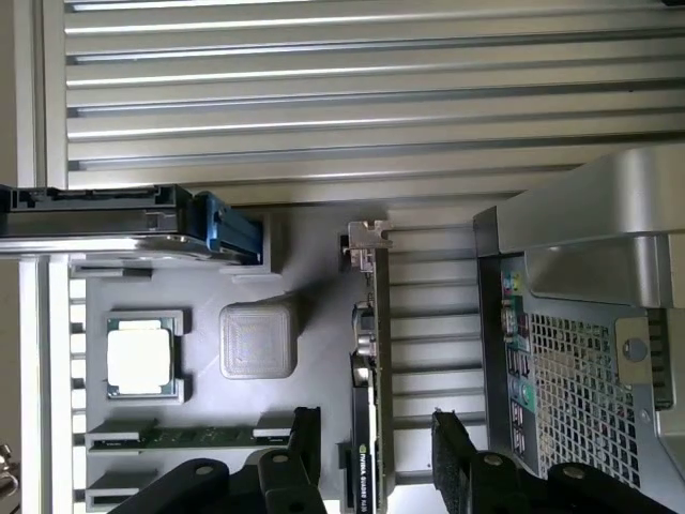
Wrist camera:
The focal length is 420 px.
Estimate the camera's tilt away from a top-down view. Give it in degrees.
4
